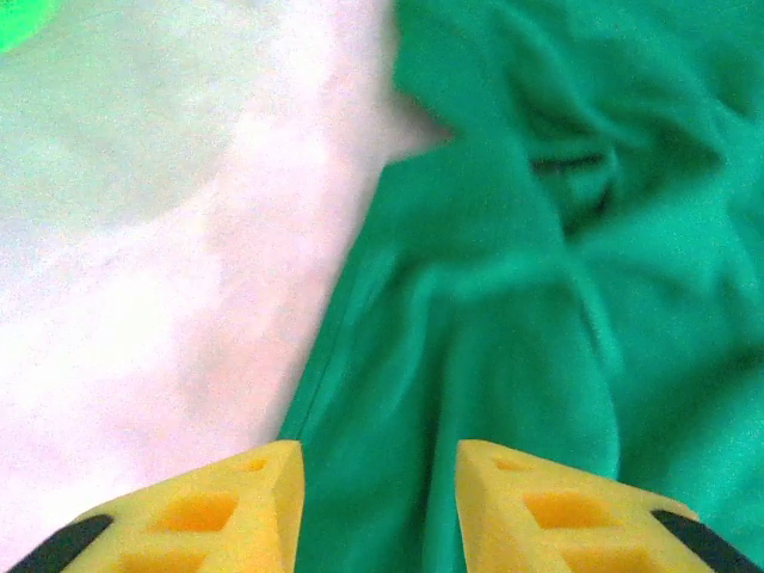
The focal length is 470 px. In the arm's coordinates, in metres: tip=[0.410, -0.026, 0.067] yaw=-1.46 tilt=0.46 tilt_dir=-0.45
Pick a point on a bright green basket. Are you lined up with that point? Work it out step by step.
Bright green basket: pixel (22, 23)
Spot straight below the gripper: (338, 398)
Gap right in the picture ≈ -0.074 m
Gap up in the picture ≈ 0.096 m
Picture right, in the arm's axes = (cos(yaw), sin(yaw)) = (cos(-1.46), sin(-1.46)) = (0.111, -0.994)
Picture up, in the arm's axes = (-sin(yaw), cos(yaw)) = (0.994, 0.111)
Move = gap right · picture right + gap up · picture up = -0.074 · (0.111, -0.994) + 0.096 · (0.994, 0.111) = (0.087, 0.084) m
New position = tip + move = (0.410, -0.026) + (0.087, 0.084) = (0.497, 0.058) m
Length of the move = √(0.087² + 0.084²) = 0.121 m
Lined up (within 0.02 m)? 0.121 ≥ 0.02, so no
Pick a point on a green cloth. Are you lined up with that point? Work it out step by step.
Green cloth: pixel (547, 297)
Spot straight below the gripper: (338, 398)
Gap right in the picture ≈ 0.061 m
Gap up in the picture ≈ 0.029 m
Picture right, in the arm's axes = (cos(yaw), sin(yaw)) = (cos(-1.46), sin(-1.46)) = (0.111, -0.994)
Picture up, in the arm's axes = (-sin(yaw), cos(yaw)) = (0.994, 0.111)
Move = gap right · picture right + gap up · picture up = 0.061 · (0.111, -0.994) + 0.029 · (0.994, 0.111) = (0.036, -0.057) m
New position = tip + move = (0.410, -0.026) + (0.036, -0.057) = (0.446, -0.083) m
Length of the move = √(0.036² + (-0.057)²) = 0.067 m
Lined up (within 0.02 m)? 0.067 ≥ 0.02, so no
